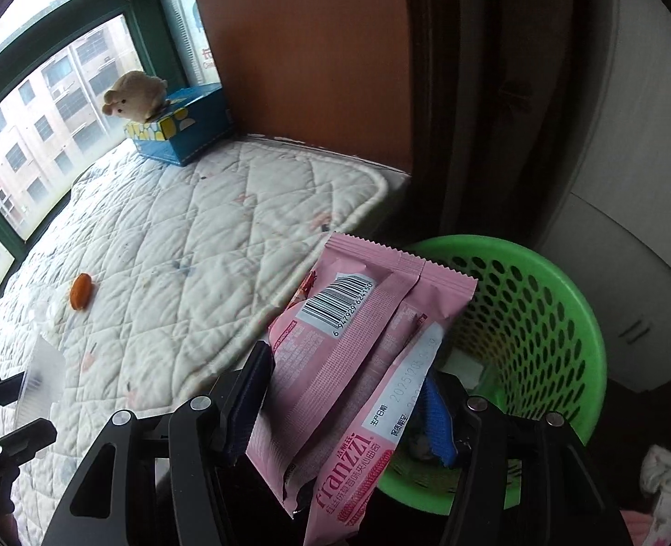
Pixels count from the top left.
Question: In this picture, how far from the camera is the pink snack wrapper seen at (363, 372)?
Answer: The pink snack wrapper seen at (363, 372) sits about 99mm away.

Question: Camera distance of point (480, 172)?
Answer: Maybe 543mm.

Question: Guess how far point (516, 157) is from the lens.
Answer: Somewhere near 452mm.

Question: Looking at this photo, what's the depth of point (316, 515)?
Answer: Point (316, 515) sits about 71mm away.

Question: Give an estimate of the distance between the pink snack wrapper seen at (363, 372) and point (551, 258).
Answer: I get 554mm.

Question: Measure the straight-line distance from point (521, 354) to point (480, 172).
Answer: roughly 413mm

